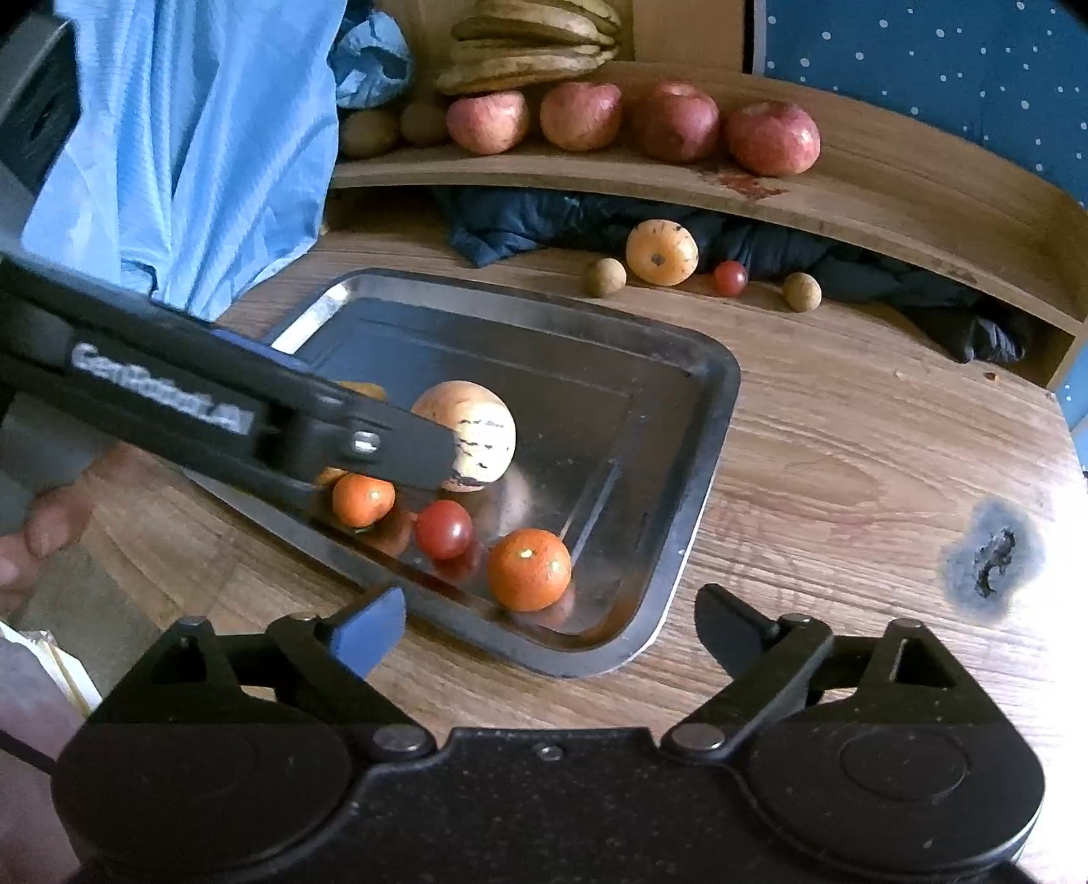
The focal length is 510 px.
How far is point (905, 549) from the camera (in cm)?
19.9
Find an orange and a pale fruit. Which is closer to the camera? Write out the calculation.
Orange: pixel (530, 570), depth ~ 18.9 cm
Pale fruit: pixel (476, 435), depth ~ 21.1 cm
Comparison: 18.9 < 21.1
Closer to the camera: orange
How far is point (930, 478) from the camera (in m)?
0.220
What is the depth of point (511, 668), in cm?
19.0
